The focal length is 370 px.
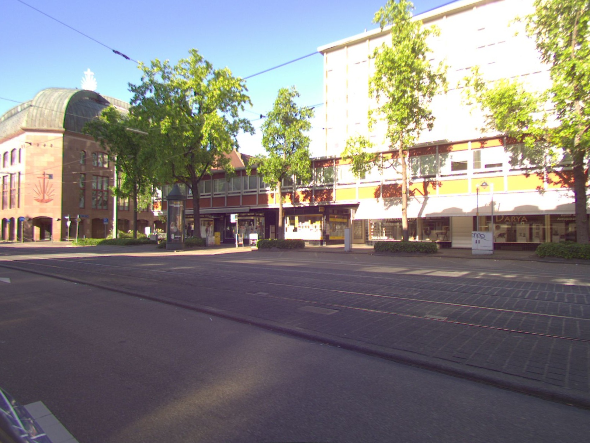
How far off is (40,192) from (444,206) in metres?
56.0

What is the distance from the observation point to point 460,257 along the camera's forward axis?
837 inches

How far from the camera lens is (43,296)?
8.19m

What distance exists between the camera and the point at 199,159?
34.5m

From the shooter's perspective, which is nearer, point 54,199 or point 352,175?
point 352,175

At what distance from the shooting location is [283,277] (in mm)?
10767

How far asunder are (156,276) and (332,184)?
77.3 feet

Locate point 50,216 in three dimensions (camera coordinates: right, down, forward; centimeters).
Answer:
(-3613, -80, 5500)

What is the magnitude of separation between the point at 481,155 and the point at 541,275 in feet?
49.6

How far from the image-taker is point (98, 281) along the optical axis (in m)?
9.97

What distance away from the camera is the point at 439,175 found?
1081 inches

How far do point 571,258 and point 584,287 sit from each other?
425 inches

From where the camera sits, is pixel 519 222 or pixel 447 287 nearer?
pixel 447 287

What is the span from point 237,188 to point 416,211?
19740 millimetres

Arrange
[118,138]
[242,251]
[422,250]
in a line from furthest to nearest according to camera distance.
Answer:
1. [118,138]
2. [242,251]
3. [422,250]

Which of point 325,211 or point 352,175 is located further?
point 325,211

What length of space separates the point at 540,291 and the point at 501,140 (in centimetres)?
1992

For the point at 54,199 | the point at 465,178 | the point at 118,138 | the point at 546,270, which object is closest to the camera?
the point at 546,270

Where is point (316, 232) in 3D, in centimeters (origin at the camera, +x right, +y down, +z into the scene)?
(212, 108, 3608)

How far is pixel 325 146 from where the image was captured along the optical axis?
238 ft

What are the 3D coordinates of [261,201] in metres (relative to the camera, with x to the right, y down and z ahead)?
(-3.39, -1.98, 37.46)

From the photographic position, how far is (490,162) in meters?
25.4

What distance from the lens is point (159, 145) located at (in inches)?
1197
